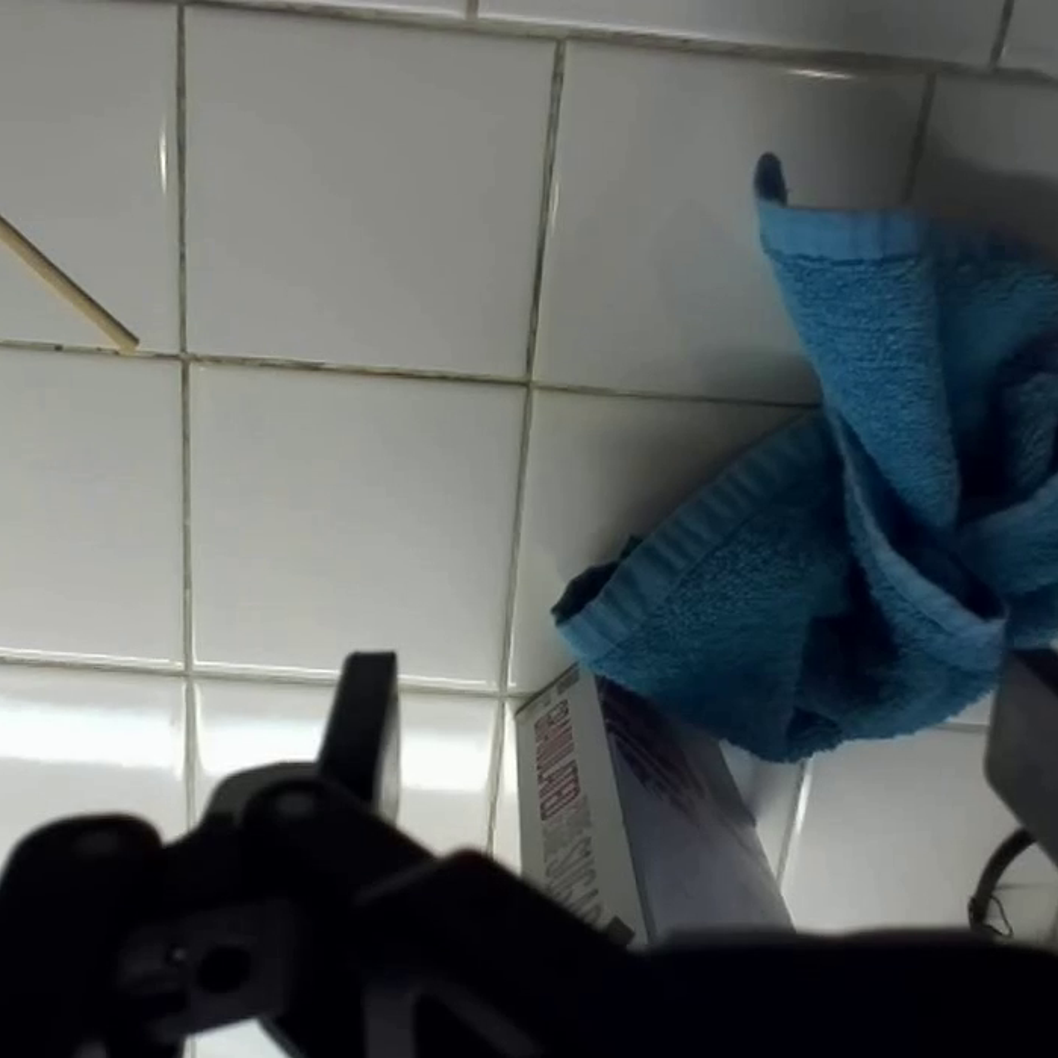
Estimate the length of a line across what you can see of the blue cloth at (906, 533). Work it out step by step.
Actual size ≈ 16.4 cm
Edge pixels: (804, 756), (1034, 257)
Size in the image = sqrt((1034 - 804)^2 + (756 - 257)^2) = 549 px
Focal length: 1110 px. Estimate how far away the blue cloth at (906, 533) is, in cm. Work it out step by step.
Depth = focal length * actual size / size in the image = 1110 * 16.4 / 549 = 33.2 cm
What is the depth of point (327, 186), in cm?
34.0
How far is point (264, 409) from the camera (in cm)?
36.3
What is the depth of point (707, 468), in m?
0.37
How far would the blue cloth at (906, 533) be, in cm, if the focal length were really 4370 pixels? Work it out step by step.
Depth = focal length * actual size / size in the image = 4370 * 16.4 / 549 = 130.5 cm
